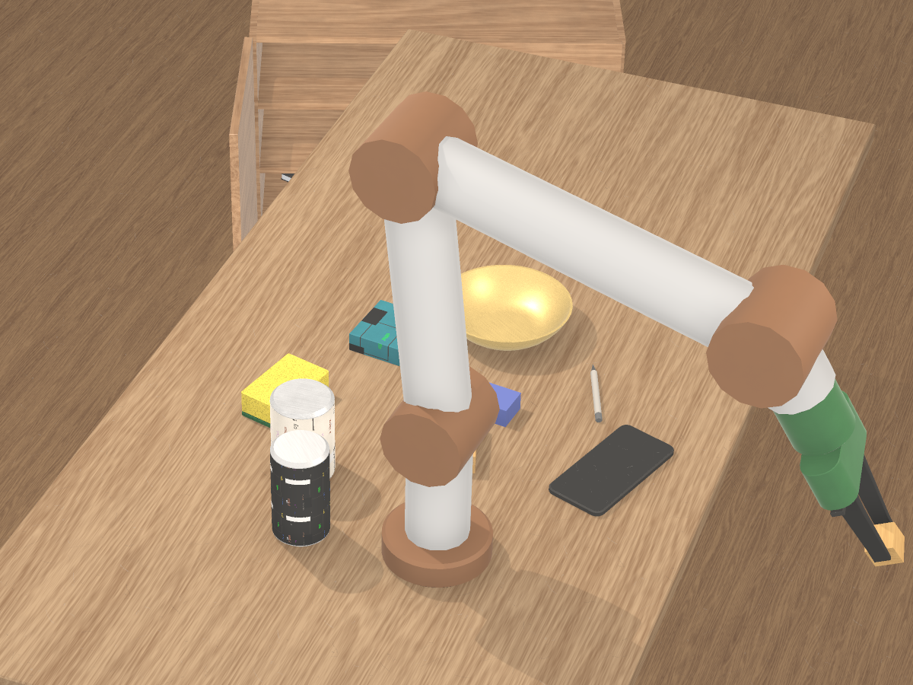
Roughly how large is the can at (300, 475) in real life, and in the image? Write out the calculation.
Real size ≈ 13.3 cm
Edge pixels: (300, 430), (300, 546)
Size in pixels = 546 − 430 = 116 px
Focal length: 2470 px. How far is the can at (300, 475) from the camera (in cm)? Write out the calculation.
Distance from the camera = focal length × real size ÷ size in pixels = 2470 × 13.3 ÷ 116 = 283.2 cm
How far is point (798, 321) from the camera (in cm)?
227.6
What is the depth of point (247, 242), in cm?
326.4
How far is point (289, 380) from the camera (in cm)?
296.5
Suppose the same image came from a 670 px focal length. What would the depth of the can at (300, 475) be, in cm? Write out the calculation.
Distance from the camera = focal length × real size ÷ size in pixels = 670 × 13.3 ÷ 116 = 76.8 cm
